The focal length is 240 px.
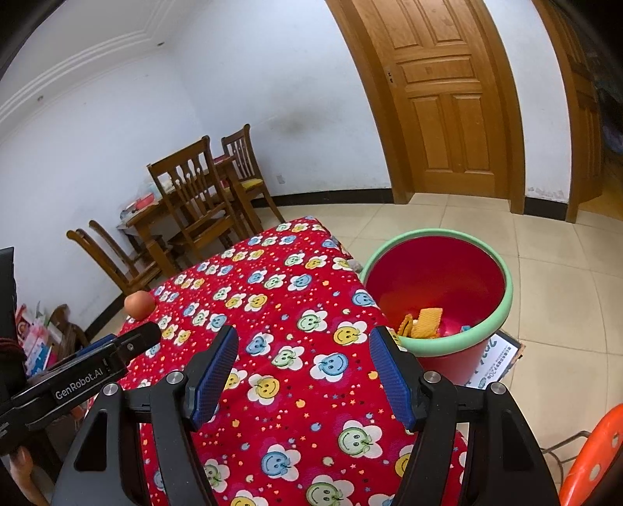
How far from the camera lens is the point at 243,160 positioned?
6.146ft

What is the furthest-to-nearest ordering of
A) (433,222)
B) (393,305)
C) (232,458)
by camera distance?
(433,222), (393,305), (232,458)

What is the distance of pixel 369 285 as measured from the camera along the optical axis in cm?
39.3

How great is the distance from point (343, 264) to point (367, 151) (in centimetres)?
150.6

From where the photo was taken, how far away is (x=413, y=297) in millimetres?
461

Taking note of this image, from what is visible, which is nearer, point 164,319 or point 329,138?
point 164,319

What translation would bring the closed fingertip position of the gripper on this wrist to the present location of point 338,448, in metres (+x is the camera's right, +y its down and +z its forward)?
(0.026, 0.114, 0.027)

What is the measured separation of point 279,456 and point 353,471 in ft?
0.221

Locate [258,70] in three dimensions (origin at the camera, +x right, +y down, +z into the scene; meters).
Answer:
(-0.408, -1.675, 1.518)

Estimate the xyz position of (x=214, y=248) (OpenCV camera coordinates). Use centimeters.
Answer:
(-83.5, -16.5, 209.0)

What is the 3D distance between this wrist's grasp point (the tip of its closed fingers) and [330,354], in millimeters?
128

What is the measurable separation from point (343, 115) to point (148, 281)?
5.633 ft

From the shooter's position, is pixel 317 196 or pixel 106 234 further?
pixel 317 196

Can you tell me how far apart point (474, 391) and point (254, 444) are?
0.201 m

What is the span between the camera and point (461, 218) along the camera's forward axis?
1265 mm

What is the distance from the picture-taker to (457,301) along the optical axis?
41.8cm

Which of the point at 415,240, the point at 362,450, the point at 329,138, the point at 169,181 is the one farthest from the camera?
the point at 329,138

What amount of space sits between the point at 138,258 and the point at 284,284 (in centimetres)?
192.3

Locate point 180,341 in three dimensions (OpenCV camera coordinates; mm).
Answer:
(-208, 125, 346)

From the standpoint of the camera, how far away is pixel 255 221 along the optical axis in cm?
171.4

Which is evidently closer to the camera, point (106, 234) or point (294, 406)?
point (294, 406)

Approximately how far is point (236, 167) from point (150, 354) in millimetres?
1978

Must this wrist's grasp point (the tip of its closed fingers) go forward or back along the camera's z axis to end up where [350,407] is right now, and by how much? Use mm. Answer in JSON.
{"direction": "forward", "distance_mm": 56}

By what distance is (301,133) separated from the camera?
1.772m

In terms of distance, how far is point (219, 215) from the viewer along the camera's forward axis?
144.6cm

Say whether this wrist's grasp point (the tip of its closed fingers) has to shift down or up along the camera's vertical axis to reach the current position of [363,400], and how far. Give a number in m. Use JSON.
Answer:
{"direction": "down", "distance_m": 0.082}

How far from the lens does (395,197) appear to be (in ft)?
5.429
